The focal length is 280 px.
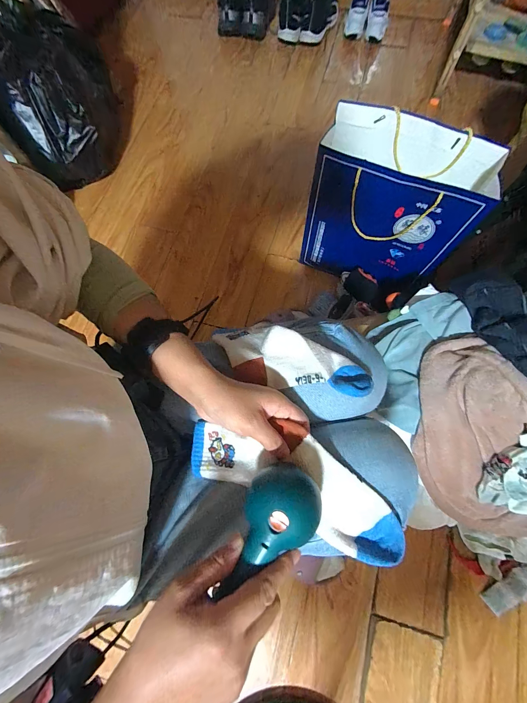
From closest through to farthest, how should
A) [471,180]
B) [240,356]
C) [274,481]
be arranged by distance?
1. [274,481]
2. [240,356]
3. [471,180]

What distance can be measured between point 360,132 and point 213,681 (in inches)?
31.48

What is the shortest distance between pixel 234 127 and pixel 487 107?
2.974 feet

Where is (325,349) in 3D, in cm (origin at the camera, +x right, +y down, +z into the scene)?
(7.0, -0.2, 31.6)

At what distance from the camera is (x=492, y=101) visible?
98.1cm

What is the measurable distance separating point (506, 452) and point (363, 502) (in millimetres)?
298

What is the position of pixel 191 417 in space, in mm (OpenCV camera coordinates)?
(-95, 87, 368)

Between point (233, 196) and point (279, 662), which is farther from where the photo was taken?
point (233, 196)

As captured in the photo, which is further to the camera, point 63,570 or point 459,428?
point 459,428

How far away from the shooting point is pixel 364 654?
1.908 feet

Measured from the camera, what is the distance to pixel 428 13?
3.557 ft

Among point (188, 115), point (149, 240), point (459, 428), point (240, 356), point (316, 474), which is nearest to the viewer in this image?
point (316, 474)

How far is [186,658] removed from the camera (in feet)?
0.628

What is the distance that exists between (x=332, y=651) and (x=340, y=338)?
2.263 ft

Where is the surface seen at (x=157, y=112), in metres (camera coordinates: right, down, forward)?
(-0.381, -0.860, 1.008)

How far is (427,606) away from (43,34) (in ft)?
5.438

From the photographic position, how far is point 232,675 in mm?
193

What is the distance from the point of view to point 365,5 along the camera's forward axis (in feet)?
3.373

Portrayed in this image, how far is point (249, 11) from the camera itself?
994mm

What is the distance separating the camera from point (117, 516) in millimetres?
223

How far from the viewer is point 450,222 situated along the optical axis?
1.753 feet

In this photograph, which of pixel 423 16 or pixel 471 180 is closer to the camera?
pixel 471 180

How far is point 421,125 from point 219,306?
0.582 meters
